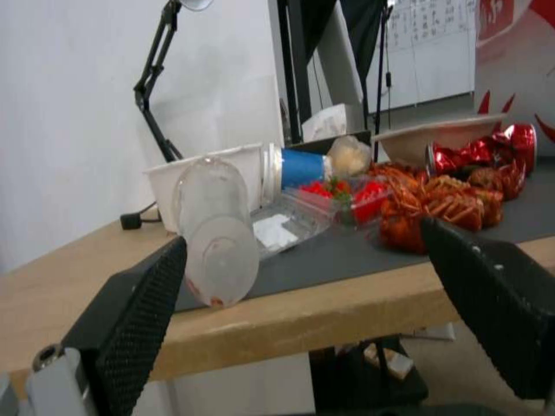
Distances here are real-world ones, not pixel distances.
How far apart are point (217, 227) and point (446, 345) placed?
4.792ft

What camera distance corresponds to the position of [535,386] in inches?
2.80

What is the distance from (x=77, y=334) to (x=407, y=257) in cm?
22.5

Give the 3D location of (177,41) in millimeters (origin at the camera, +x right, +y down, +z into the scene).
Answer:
(-287, -358, 783)

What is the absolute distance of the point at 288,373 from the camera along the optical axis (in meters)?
0.935

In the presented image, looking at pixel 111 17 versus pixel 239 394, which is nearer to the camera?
pixel 111 17

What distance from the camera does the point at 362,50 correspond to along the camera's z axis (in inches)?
51.84

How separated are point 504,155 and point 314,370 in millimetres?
1011

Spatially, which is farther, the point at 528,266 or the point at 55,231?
the point at 55,231

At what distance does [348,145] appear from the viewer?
52.7 cm

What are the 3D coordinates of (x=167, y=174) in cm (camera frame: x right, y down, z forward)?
(-17.7, -4.4, 44.2)

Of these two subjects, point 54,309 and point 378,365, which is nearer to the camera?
point 54,309

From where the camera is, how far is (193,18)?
30.48 inches

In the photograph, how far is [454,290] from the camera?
0.100m

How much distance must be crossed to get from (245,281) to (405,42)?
108.61 inches

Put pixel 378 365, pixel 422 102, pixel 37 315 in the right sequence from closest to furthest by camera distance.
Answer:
1. pixel 37 315
2. pixel 378 365
3. pixel 422 102

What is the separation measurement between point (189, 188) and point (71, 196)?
786mm

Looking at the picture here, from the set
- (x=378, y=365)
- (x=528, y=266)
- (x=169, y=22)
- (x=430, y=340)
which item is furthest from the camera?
(x=430, y=340)

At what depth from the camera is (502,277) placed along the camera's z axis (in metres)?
0.078

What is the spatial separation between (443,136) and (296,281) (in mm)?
336

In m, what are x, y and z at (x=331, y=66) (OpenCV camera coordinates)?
(0.253, -0.533, 1.376)

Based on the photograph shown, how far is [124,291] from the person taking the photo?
84 millimetres

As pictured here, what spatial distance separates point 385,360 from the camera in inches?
42.98
